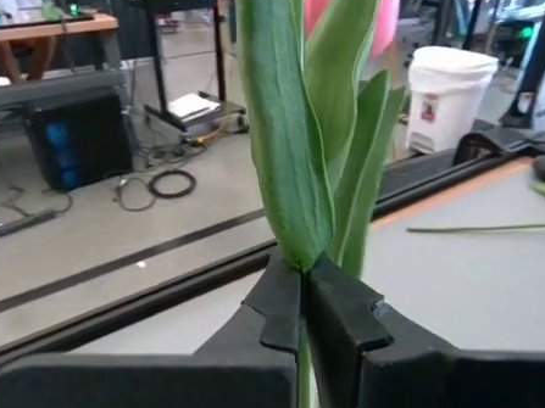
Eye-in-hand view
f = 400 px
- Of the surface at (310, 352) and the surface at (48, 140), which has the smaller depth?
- The closer one is the surface at (310, 352).
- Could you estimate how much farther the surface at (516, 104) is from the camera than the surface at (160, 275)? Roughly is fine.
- by 5 feet
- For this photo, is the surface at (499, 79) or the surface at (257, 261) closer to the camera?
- It's the surface at (257, 261).
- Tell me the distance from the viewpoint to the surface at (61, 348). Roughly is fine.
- Estimated at 1 foot.
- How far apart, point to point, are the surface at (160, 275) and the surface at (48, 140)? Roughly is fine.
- About 3 feet, straight-line.
